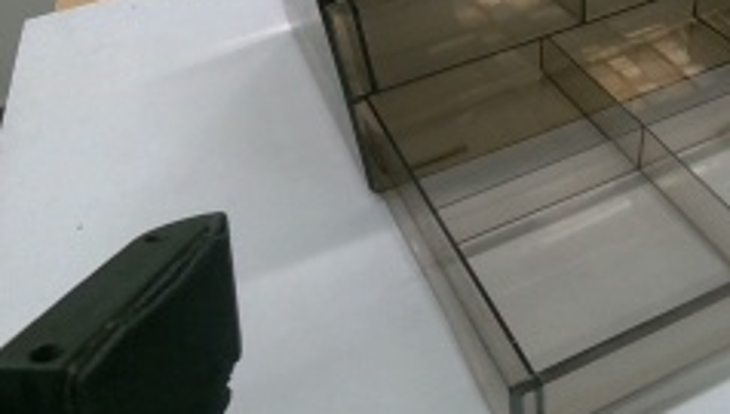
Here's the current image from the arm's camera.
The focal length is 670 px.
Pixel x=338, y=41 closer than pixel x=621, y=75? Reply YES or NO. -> YES
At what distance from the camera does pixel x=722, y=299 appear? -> 14.0 cm
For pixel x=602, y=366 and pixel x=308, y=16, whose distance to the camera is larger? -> Pixel x=308, y=16
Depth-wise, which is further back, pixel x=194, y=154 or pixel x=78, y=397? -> Pixel x=194, y=154
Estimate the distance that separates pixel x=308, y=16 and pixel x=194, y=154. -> 7.9 cm
